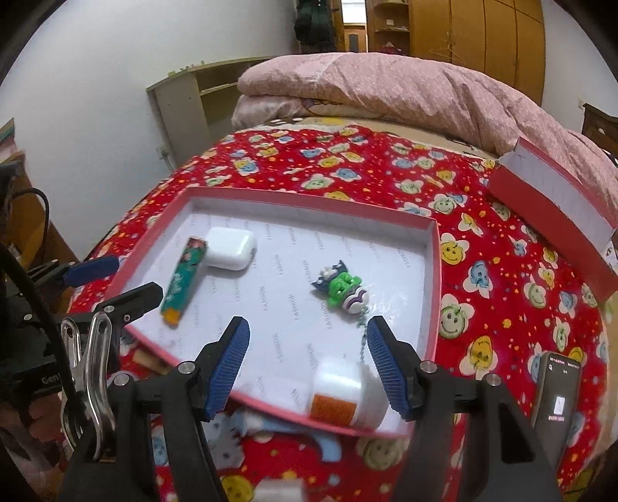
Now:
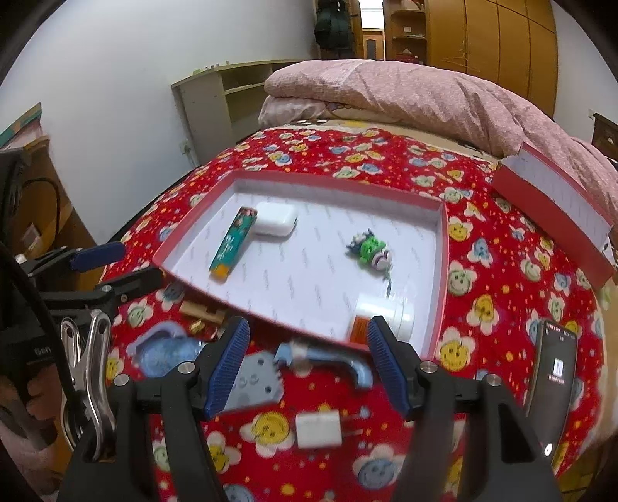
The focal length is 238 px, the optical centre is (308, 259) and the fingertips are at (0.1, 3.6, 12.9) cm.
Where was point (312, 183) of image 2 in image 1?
[274, 201]
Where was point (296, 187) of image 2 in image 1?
[256, 206]
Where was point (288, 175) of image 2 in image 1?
[248, 191]
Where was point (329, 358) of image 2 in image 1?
[289, 431]
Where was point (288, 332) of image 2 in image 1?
[242, 403]
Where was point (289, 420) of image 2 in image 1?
[253, 484]
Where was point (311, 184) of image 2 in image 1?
[273, 202]
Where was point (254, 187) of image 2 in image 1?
[211, 206]
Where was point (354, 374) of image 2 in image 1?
[319, 447]
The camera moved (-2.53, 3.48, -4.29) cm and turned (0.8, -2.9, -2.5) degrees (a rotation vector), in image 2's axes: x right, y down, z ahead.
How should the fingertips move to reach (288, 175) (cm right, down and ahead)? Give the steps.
Same point in image 1: (248, 191)
Lens distortion: too large to triangulate
Depth: about 28.4 cm
Right of the camera: about -2.6 cm
Down from the camera: about -10.5 cm
Offset = (right, down, depth) - fingertips = (-2.6, -10.5, 28.4) - (0.1, 3.6, 12.9) = (-2.7, -14.1, 15.5) cm
Between the fingers? no
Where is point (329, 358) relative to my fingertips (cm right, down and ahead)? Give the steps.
Same point in image 1: (289, 431)
Lens distortion: too large to triangulate
Depth: about 15.8 cm
Right of the camera: about 1.5 cm
Down from the camera: about 7.0 cm
Offset = (right, down, depth) - fingertips = (1.5, 7.0, 15.8) - (0.1, 3.6, 12.9) = (1.4, 3.4, 2.9) cm
Between the fingers? no
